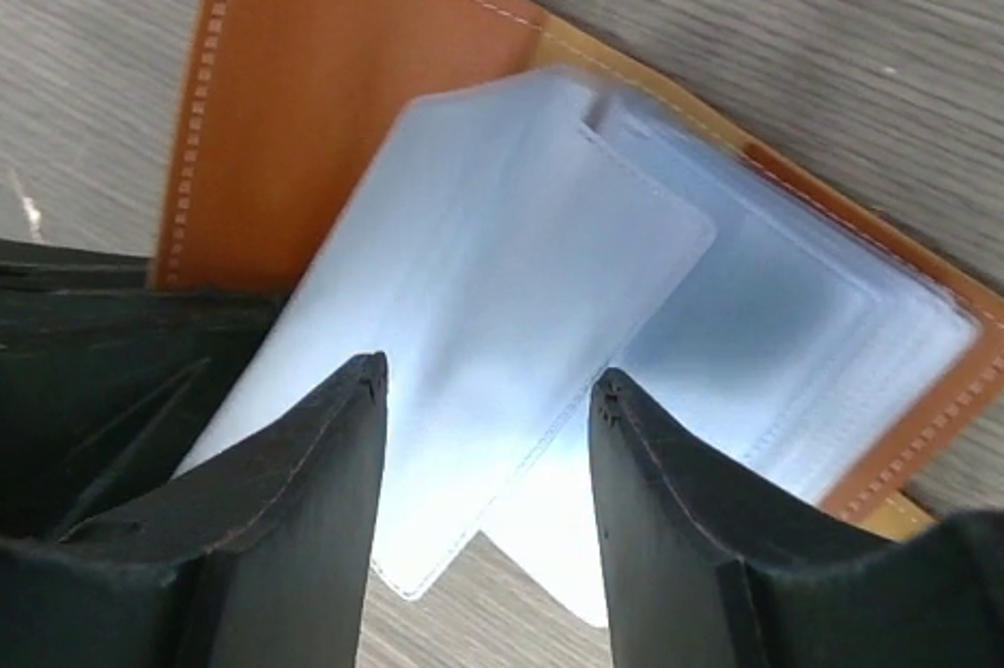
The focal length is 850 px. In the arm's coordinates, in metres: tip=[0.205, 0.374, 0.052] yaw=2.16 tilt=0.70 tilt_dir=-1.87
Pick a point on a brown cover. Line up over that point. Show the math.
Brown cover: pixel (332, 22)
Going straight down, the gripper lands at: (494, 373)
Error right in the image ≈ -0.034 m
Error up in the image ≈ 0.060 m
Image right, in the arm's axes = (cos(yaw), sin(yaw)) = (cos(2.16), sin(2.16)) = (-0.556, 0.831)
Image up, in the arm's axes = (-sin(yaw), cos(yaw)) = (-0.831, -0.556)
Move = error right × image right + error up × image up = -0.034 × (-0.556, 0.831) + 0.060 × (-0.831, -0.556) = (-0.031, -0.062) m
New position = tip + move = (0.205, 0.374) + (-0.031, -0.062) = (0.174, 0.312) m
Length of the move = √((-0.031)² + (-0.062)²) = 0.069 m
Lined up before moving (within 0.02 m)? 0.069 ≥ 0.02, so no
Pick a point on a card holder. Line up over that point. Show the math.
Card holder: pixel (499, 254)
Going straight down, the gripper lands at: (494, 373)
Error right in the image ≈ 0.000 m
Error up in the image ≈ 0.023 m
Image right, in the arm's axes = (cos(yaw), sin(yaw)) = (cos(2.16), sin(2.16)) = (-0.556, 0.831)
Image up, in the arm's axes = (-sin(yaw), cos(yaw)) = (-0.831, -0.556)
Move = error right × image right + error up × image up = 0.000 × (-0.556, 0.831) + 0.023 × (-0.831, -0.556) = (-0.019, -0.013) m
New position = tip + move = (0.205, 0.374) + (-0.019, -0.013) = (0.186, 0.361) m
Length of the move = √((-0.019)² + (-0.013)²) = 0.023 m
Lined up before moving (within 0.02 m)? 0.023 ≥ 0.02, so no
